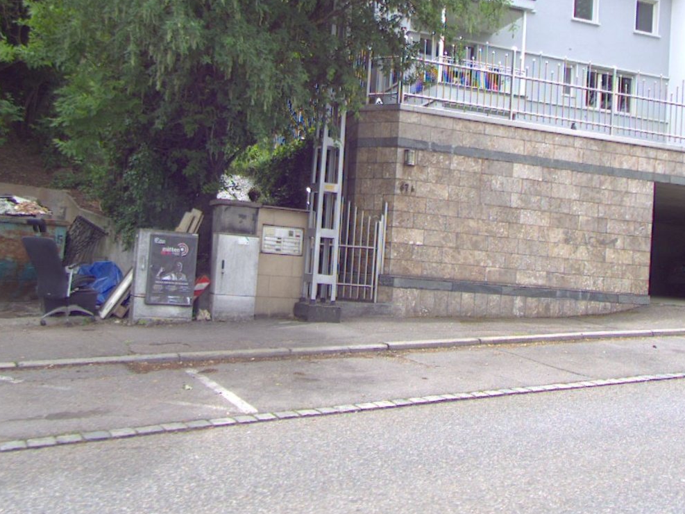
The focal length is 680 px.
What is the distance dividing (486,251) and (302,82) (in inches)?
181

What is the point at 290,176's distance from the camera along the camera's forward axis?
14812 millimetres

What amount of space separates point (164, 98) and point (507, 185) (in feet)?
20.5

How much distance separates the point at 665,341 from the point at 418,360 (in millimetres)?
4266

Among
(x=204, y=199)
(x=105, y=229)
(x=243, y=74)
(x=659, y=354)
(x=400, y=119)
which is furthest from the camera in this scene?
(x=105, y=229)

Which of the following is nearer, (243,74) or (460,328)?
(243,74)

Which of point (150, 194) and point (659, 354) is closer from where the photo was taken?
point (659, 354)

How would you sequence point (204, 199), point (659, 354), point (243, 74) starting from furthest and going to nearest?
point (204, 199), point (659, 354), point (243, 74)

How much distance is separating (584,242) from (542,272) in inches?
39.2

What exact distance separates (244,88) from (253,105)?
65 centimetres

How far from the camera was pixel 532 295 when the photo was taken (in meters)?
12.2

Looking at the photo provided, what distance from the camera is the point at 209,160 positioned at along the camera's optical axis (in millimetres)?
10179

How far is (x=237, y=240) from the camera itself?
9441mm

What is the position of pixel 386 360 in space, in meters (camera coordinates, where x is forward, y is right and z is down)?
(7.66, 0.48, 1.11)

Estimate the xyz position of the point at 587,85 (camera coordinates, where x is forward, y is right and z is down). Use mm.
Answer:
(12796, 4479, -3041)

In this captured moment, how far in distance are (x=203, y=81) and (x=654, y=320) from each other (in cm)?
805

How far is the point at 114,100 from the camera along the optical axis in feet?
28.9

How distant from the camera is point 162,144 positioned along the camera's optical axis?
10.2m

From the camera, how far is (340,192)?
11.8 metres

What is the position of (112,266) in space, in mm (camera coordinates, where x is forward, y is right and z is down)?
(10279, -3544, 140)

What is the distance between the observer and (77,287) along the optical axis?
911cm

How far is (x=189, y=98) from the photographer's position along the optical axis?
10.1m

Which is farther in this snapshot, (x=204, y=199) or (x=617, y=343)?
(x=204, y=199)
